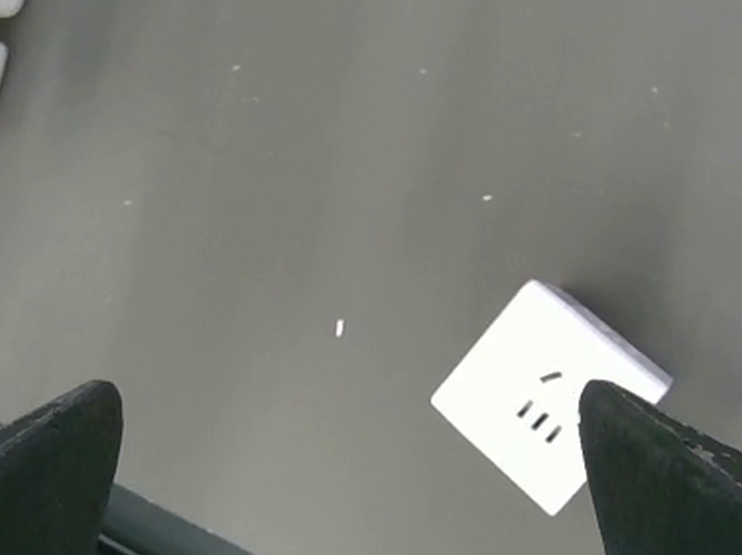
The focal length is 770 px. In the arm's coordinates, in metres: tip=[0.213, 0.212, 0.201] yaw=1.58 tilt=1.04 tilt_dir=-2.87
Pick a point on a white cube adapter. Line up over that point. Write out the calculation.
White cube adapter: pixel (514, 392)
Spot straight below the gripper: (502, 388)
Gap right in the picture: about 0.005 m
Gap up in the picture: about -0.002 m
Picture right, in the arm's axes = (cos(yaw), sin(yaw)) = (cos(1.58), sin(1.58)) = (-0.009, 1.000)
Picture up, in the arm's axes = (-sin(yaw), cos(yaw)) = (-1.000, -0.009)
Move = gap right * picture right + gap up * picture up = 0.005 * (-0.009, 1.000) + (-0.002) * (-1.000, -0.009) = (0.002, 0.005) m
Target = tip + move = (0.213, 0.212) + (0.002, 0.005) = (0.215, 0.217) m
Distance to move = sqrt(0.002^2 + 0.005^2) = 0.005 m
Lined up already (within 0.02 m)? 0.005 < 0.02, so yes
